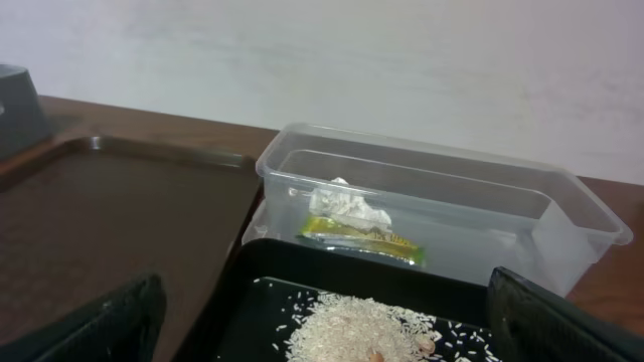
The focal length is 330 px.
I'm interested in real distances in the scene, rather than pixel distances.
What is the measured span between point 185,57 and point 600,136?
724 mm

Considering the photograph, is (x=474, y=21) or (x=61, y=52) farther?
(x=61, y=52)

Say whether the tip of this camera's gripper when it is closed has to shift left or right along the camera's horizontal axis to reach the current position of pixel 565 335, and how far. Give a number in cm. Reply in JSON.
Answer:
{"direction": "right", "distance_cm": 4.8}

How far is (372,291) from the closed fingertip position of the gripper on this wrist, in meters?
0.217

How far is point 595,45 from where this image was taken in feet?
1.576

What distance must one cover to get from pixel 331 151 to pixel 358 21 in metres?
0.259

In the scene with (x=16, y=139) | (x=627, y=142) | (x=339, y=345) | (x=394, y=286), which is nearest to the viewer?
(x=339, y=345)

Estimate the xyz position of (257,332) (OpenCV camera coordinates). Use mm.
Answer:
(-50, 123, 262)

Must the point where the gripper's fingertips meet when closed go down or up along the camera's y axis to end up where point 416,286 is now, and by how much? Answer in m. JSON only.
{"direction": "down", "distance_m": 0.058}

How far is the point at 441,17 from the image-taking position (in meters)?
0.492

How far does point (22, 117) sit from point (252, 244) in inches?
16.77

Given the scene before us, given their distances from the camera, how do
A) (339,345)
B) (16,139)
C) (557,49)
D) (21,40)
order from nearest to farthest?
(339,345) < (16,139) < (557,49) < (21,40)

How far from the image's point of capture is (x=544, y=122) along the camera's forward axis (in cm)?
54.3

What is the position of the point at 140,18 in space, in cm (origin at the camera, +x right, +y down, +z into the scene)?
(-30.7, -27.7, 55.6)

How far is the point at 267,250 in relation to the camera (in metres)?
0.296

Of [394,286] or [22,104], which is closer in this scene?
[394,286]

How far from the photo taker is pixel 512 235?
392mm

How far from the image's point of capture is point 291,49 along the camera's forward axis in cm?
54.6

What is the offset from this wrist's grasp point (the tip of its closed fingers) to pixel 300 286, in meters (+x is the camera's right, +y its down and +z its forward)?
(-0.017, 0.065, 0.211)

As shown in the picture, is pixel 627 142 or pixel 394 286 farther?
pixel 627 142

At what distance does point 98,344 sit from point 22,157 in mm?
535

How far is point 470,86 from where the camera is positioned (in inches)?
20.99

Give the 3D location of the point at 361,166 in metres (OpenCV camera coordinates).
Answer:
(0.050, -0.015, 0.380)

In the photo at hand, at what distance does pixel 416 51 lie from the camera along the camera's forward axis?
51.9cm

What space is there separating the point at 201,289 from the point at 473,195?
1.013 feet

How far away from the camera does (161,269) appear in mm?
308

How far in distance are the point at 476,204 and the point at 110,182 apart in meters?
0.458
